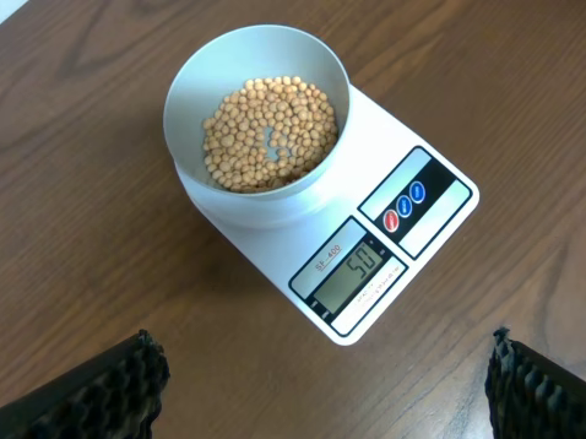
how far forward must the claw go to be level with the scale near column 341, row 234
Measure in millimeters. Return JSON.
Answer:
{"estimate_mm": 181}
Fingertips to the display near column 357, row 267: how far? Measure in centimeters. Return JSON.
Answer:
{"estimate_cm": 19}
